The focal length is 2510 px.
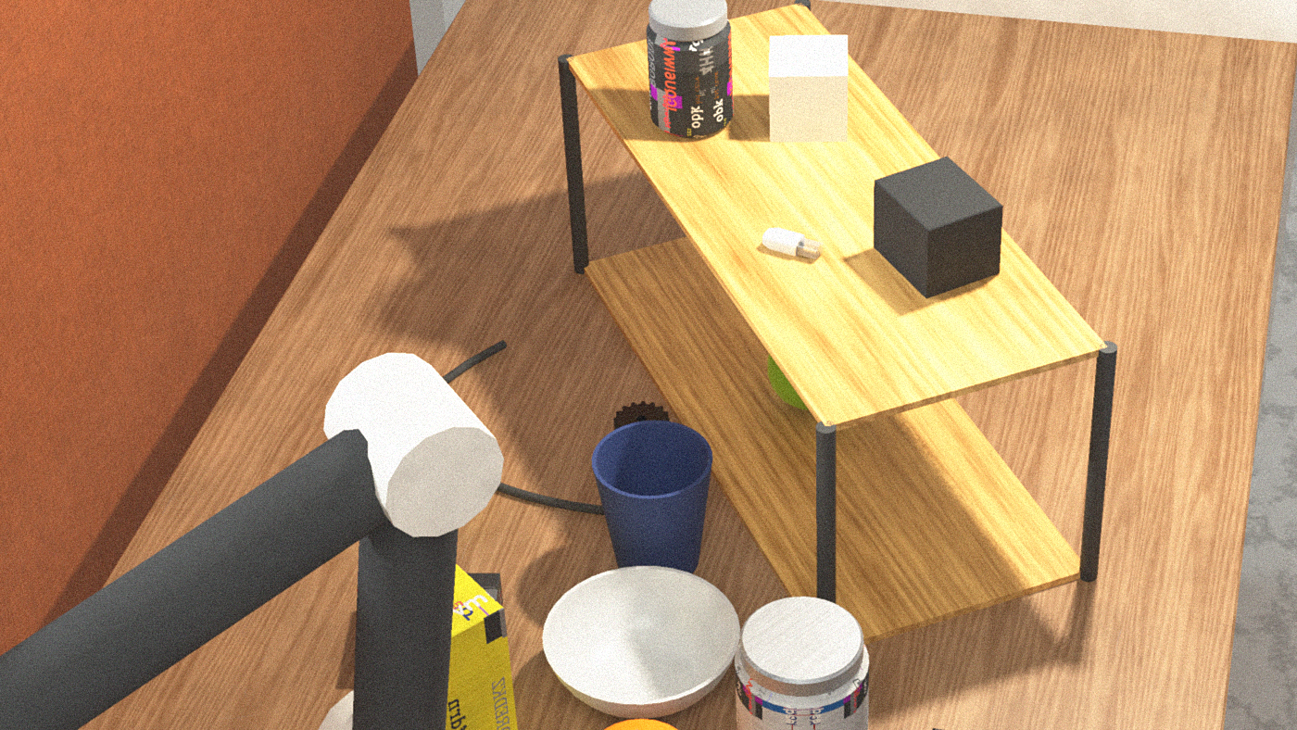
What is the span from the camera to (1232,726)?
101.87 inches

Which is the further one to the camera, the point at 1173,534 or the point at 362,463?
the point at 1173,534

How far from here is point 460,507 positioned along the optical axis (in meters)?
1.398

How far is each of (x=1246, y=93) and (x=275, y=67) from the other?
878 mm

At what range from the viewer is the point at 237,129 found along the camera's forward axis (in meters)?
2.194

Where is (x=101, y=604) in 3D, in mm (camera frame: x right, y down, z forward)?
(-293, 128, 1345)

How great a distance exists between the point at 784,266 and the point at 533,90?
649mm

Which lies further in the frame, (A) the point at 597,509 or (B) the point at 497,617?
(A) the point at 597,509

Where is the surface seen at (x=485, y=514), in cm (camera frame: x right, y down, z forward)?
(-12.1, 11.1, 186.5)

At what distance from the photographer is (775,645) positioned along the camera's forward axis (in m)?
1.577

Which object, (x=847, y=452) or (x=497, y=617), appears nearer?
(x=497, y=617)

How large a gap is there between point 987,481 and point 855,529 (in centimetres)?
11.2

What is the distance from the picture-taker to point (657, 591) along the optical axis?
1748 mm

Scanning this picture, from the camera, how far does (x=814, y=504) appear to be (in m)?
1.848

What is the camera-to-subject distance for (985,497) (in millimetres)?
1846

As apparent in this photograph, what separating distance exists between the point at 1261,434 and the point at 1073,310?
134.0 cm

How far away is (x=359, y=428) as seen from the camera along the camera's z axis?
4.551ft
